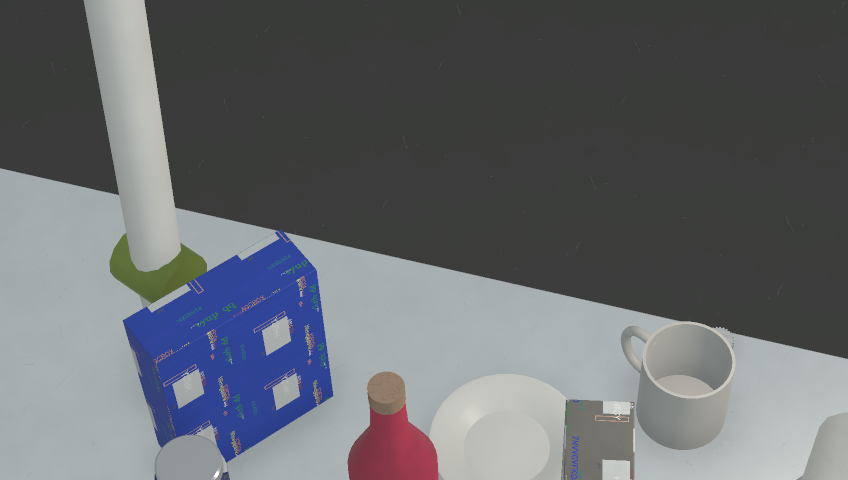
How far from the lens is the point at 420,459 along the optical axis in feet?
4.787

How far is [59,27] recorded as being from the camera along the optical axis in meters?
3.117

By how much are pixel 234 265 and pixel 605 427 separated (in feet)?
1.267

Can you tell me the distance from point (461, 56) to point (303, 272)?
151.6 centimetres

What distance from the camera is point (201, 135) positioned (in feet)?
9.688

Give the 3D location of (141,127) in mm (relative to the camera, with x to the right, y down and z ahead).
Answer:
(-234, -93, 1460)

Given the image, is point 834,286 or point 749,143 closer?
point 834,286

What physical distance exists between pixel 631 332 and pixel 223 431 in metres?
0.400

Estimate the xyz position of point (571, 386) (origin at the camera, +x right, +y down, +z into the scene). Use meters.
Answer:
(0.146, 0.145, 1.746)

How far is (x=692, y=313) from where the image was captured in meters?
2.702

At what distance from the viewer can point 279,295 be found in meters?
1.571

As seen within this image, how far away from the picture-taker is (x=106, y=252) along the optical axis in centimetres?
186.6

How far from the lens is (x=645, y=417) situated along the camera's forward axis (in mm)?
1693

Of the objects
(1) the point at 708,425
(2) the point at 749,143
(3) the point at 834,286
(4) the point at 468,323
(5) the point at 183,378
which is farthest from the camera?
(2) the point at 749,143

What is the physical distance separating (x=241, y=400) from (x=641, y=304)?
1.182 m

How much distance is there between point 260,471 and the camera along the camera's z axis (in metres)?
1.699

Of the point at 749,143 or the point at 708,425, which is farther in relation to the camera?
the point at 749,143
